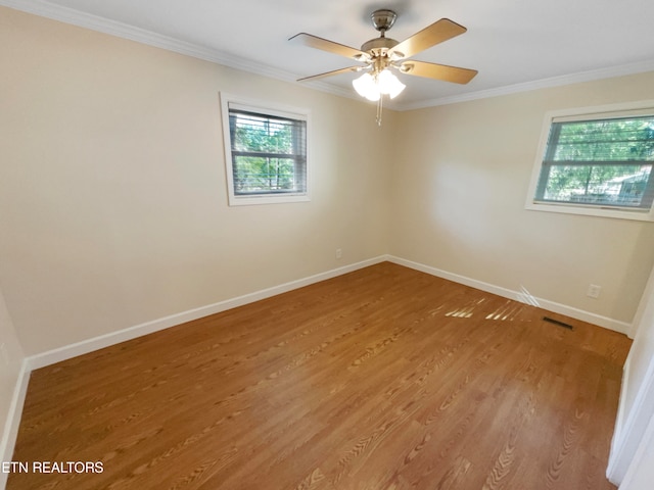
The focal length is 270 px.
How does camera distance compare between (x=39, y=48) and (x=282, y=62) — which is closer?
(x=39, y=48)

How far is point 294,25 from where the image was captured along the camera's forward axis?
1.80 m

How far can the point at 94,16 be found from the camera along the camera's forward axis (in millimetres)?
1752

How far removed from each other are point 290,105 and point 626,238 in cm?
339

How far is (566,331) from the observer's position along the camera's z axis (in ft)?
8.43

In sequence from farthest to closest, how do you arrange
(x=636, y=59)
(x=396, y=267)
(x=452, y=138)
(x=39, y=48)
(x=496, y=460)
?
(x=396, y=267) > (x=452, y=138) > (x=636, y=59) > (x=39, y=48) > (x=496, y=460)

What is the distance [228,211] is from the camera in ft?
8.68

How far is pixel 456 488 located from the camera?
4.14 ft

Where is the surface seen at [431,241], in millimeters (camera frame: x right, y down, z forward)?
(1498, -51, 3881)

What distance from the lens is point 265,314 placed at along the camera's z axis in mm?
2754

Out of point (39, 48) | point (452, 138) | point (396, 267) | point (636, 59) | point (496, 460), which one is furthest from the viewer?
point (396, 267)

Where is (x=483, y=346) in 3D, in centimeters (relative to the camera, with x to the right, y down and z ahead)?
(134, 87, 232)

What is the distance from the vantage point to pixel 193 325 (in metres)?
2.54

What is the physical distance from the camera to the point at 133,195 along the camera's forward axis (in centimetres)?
211

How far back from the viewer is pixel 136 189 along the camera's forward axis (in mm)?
2109

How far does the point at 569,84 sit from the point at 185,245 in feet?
12.7

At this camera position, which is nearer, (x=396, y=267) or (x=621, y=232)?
(x=621, y=232)

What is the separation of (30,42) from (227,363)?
7.86 ft

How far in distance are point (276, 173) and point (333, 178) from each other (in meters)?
0.80

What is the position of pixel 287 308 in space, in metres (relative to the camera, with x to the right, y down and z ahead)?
(-0.42, 0.68, 2.88)

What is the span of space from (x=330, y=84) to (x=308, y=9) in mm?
1459

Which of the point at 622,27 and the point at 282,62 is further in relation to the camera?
the point at 282,62

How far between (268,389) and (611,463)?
1.85 m
